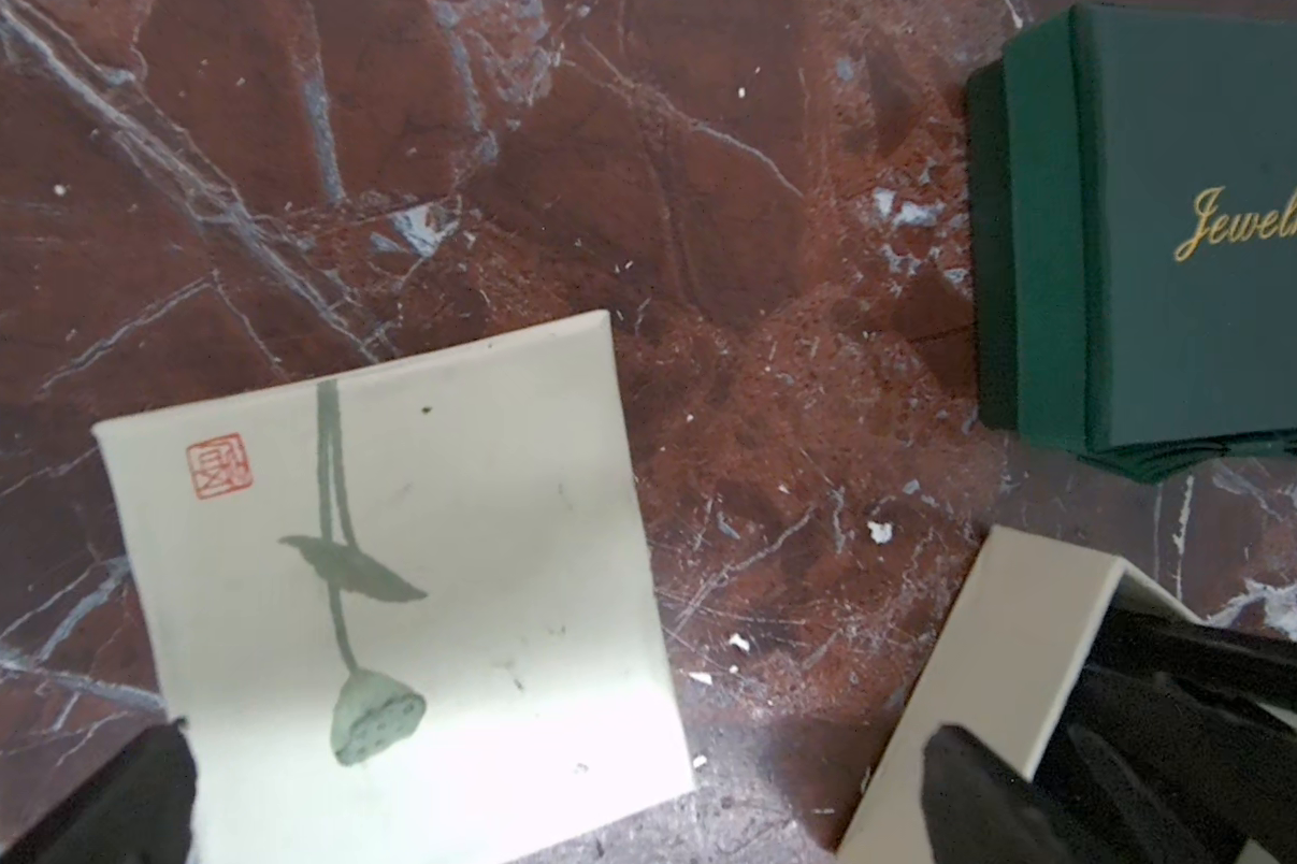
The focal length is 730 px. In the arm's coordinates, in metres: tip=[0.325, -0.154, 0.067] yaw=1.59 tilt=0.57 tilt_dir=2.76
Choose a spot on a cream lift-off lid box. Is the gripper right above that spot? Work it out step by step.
Cream lift-off lid box: pixel (386, 538)
Where the gripper would land: (516, 669)
Offset right in the image ≈ -0.024 m
Offset up in the image ≈ 0.022 m
Image right, in the arm's axes = (cos(yaw), sin(yaw)) = (cos(1.59), sin(1.59)) = (-0.019, 1.000)
Image up, in the arm's axes = (-sin(yaw), cos(yaw)) = (-1.000, -0.019)
Move = offset right · image right + offset up · image up = -0.024 · (-0.019, 1.000) + 0.022 · (-1.000, -0.019) = (-0.022, -0.024) m
Goal = tip + move = (0.325, -0.154) + (-0.022, -0.024) = (0.303, -0.178) m
Distance to move = √((-0.022)² + (-0.024)²) = 0.033 m
Lined up (within 0.02 m)? 0.033 ≥ 0.02, so no
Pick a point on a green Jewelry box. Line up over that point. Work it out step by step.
Green Jewelry box: pixel (1181, 243)
Where the gripper would land: (516, 669)
Offset right in the image ≈ 0.133 m
Offset up in the image ≈ 0.074 m
Image right, in the arm's axes = (cos(yaw), sin(yaw)) = (cos(1.59), sin(1.59)) = (-0.019, 1.000)
Image up, in the arm's axes = (-sin(yaw), cos(yaw)) = (-1.000, -0.019)
Move = offset right · image right + offset up · image up = 0.133 · (-0.019, 1.000) + 0.074 · (-1.000, -0.019) = (-0.077, 0.132) m
Goal = tip + move = (0.325, -0.154) + (-0.077, 0.132) = (0.248, -0.022) m
Distance to move = √((-0.077)² + 0.132²) = 0.153 m
Already lined up (within 0.02 m)? 0.153 ≥ 0.02, so no
